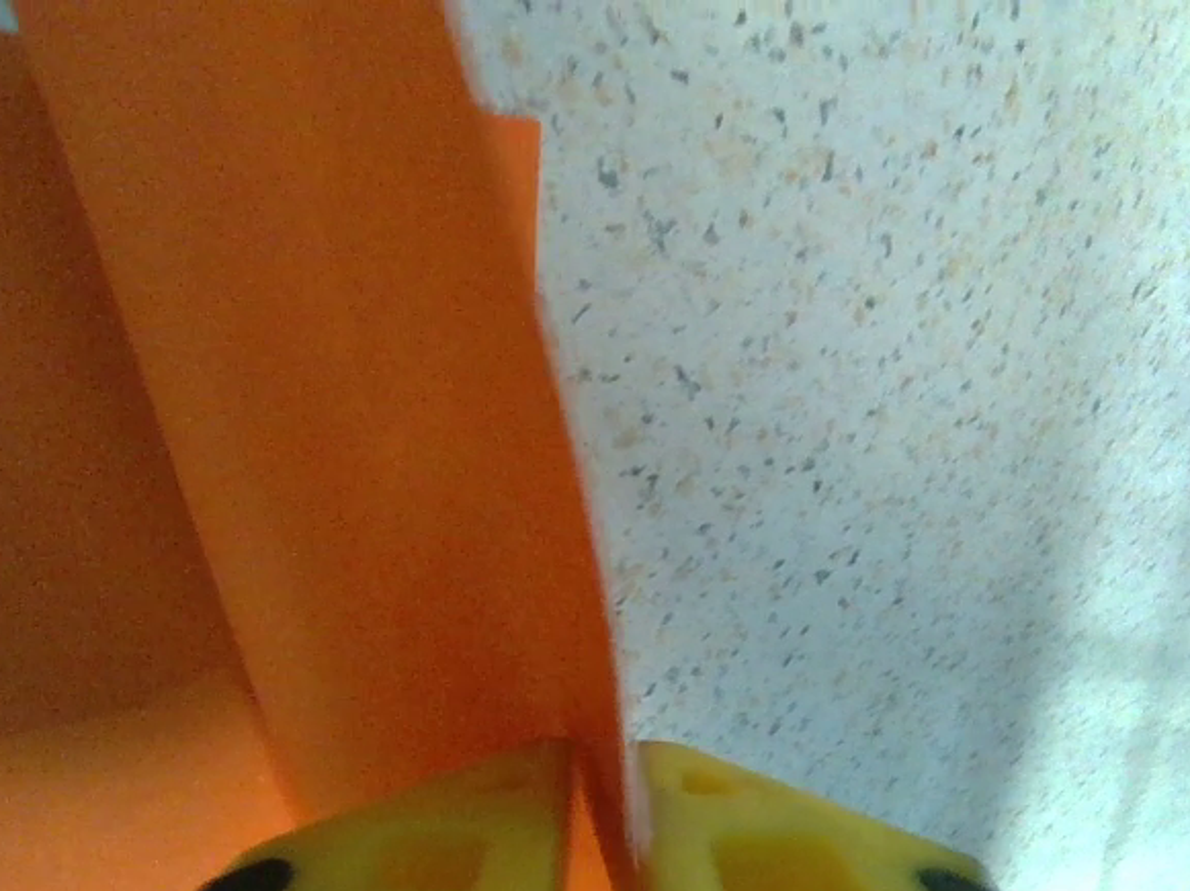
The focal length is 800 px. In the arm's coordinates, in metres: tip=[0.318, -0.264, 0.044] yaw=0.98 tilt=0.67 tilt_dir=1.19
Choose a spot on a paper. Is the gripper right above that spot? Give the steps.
Paper: pixel (347, 410)
Spot straight below the gripper: (525, 714)
Gap right in the image ≈ -0.014 m
Gap up in the image ≈ 0.040 m
Image right, in the arm's axes = (cos(yaw), sin(yaw)) = (cos(0.98), sin(0.98)) = (0.557, 0.830)
Image up, in the arm's axes = (-sin(yaw), cos(yaw)) = (-0.830, 0.557)
Move = gap right * image right + gap up * image up = -0.014 * (0.557, 0.830) + 0.040 * (-0.830, 0.557) = (-0.041, 0.011) m
Goal = tip + move = (0.318, -0.264) + (-0.041, 0.011) = (0.277, -0.253) m
Length of the move = sqrt((-0.041)^2 + 0.011^2) = 0.042 m
Lined up (within 0.02 m)? 0.042 >= 0.02, so no
